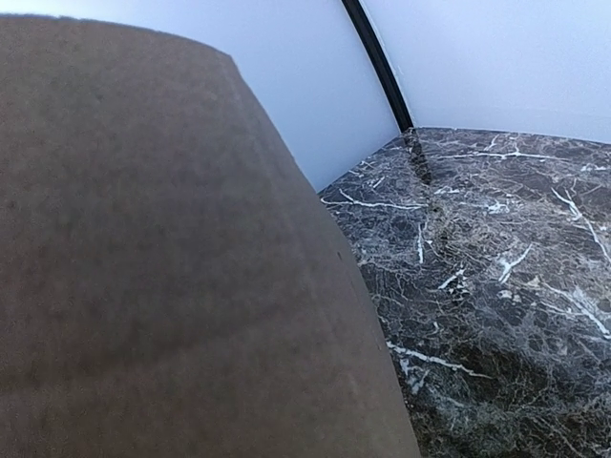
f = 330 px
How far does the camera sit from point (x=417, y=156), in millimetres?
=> approx. 647 millimetres
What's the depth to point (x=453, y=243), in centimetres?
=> approx. 39.4 centimetres
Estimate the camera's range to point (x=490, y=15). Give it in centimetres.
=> approx. 44.1 centimetres
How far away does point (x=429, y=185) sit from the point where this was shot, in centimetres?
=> approx. 53.3 centimetres
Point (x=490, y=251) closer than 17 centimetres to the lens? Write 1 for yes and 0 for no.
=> 0
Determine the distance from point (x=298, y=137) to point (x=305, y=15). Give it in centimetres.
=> approx. 30.6 centimetres
